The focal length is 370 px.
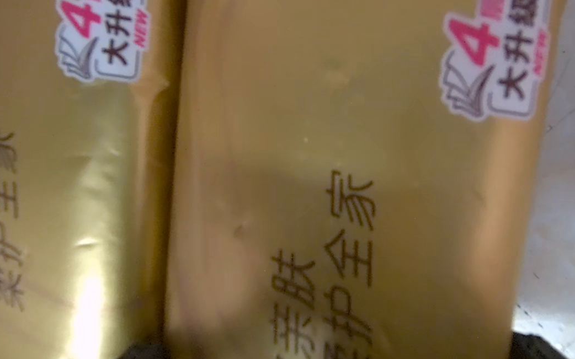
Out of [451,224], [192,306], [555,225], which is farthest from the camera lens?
[555,225]

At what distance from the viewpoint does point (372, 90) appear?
74 mm

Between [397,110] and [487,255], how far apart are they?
3.2 cm

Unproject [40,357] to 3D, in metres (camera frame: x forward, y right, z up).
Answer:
(0.105, -0.061, -0.042)

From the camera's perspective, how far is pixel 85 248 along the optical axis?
0.100m

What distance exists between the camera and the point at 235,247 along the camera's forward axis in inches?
3.47

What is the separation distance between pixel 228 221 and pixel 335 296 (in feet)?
0.095

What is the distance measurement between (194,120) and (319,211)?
0.038 meters

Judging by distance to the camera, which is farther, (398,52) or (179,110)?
(179,110)

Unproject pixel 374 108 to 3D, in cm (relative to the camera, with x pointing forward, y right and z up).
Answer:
(7.4, 1.8, 1.4)

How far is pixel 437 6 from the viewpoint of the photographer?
0.225 feet

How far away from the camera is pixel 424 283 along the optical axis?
73 millimetres

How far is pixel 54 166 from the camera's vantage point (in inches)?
3.97

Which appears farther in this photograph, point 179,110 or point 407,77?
point 179,110

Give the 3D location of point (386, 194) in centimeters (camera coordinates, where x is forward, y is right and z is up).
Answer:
(7.4, 2.1, -0.3)

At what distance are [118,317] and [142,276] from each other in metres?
0.011

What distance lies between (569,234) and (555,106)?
0.145ft

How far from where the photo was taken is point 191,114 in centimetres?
9.3

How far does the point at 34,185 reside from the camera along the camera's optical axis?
0.102m

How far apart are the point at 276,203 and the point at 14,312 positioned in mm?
76

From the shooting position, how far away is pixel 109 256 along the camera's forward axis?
0.100 meters

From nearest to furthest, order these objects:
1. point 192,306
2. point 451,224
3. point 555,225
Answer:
point 451,224 < point 192,306 < point 555,225
